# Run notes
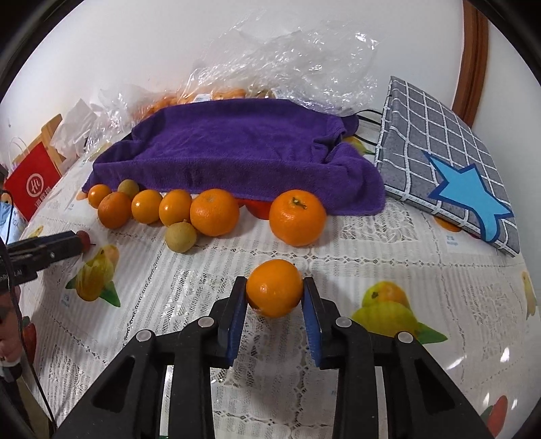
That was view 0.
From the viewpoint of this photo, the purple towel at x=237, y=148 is 24.8 cm away.
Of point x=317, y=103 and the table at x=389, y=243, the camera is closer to the table at x=389, y=243.
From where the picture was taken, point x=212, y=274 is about 14.6 cm away.
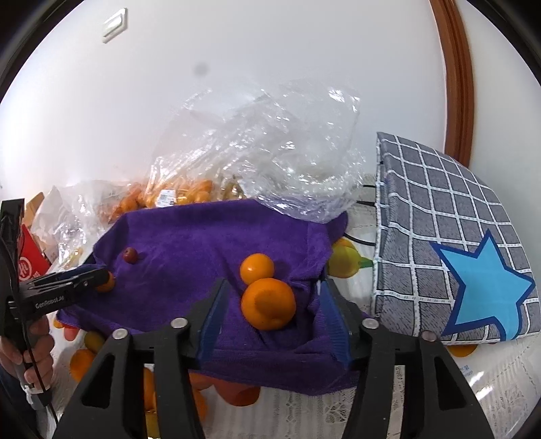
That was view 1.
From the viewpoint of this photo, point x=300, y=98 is 20.4 cm away.
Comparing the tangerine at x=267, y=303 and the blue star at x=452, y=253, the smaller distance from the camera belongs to the tangerine.
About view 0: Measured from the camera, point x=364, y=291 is 13.4 cm away.
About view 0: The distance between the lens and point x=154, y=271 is 14.6 cm.
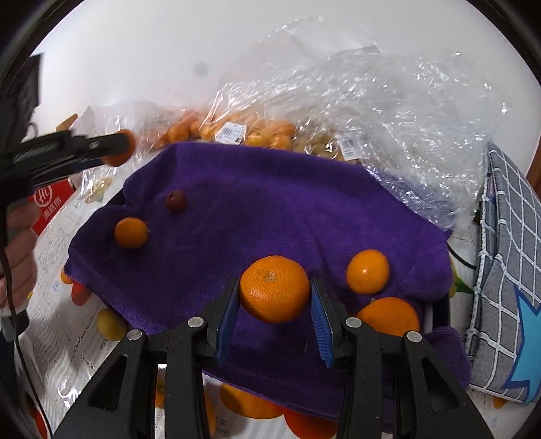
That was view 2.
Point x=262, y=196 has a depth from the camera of 21.6 cm.
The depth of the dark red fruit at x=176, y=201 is 19.5 cm.
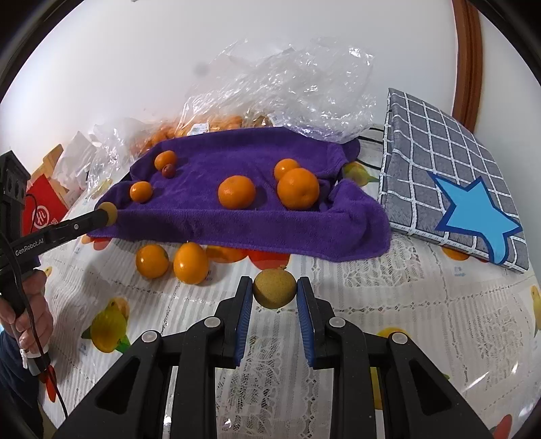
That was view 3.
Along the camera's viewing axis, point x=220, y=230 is 18.8 cm out.
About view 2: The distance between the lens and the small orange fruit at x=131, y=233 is 15.9 cm.
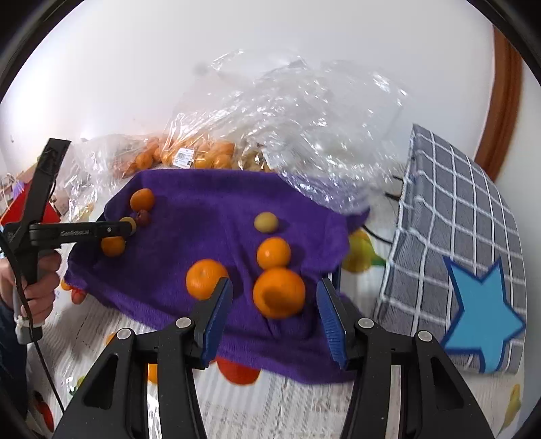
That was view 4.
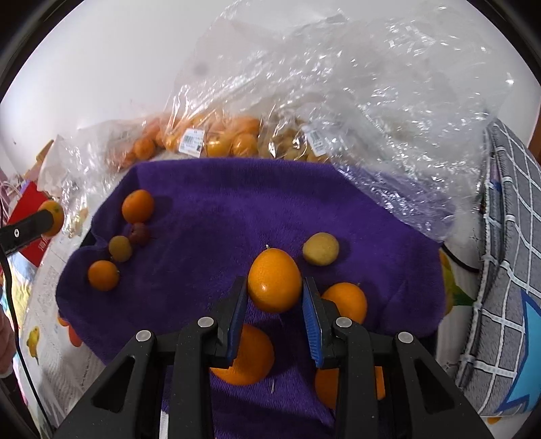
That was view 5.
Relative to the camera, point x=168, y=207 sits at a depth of 21.2 cm.
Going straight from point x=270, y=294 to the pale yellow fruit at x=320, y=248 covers 5.2 cm.
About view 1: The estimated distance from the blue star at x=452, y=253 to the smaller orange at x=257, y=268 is 21.5 cm.
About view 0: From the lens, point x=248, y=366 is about 10.3 cm away.
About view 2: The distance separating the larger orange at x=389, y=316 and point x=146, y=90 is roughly 63.2 cm.
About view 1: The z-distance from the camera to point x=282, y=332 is 15.3 cm.
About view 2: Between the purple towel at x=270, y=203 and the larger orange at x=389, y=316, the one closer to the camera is the larger orange.
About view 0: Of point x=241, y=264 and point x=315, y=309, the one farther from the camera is point x=241, y=264.
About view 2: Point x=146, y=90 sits 37.2 cm from the camera.
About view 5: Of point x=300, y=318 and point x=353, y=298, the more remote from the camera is point x=300, y=318.
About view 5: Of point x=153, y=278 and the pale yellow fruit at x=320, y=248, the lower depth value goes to the pale yellow fruit at x=320, y=248.
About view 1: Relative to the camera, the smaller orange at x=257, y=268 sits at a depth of 18.7 cm.
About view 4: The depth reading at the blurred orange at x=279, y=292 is 15.1 cm.
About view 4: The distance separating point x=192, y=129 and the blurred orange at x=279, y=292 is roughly 35.3 cm.
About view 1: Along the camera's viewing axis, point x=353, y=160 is 23.9 cm out.
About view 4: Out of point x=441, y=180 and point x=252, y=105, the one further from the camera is point x=252, y=105.
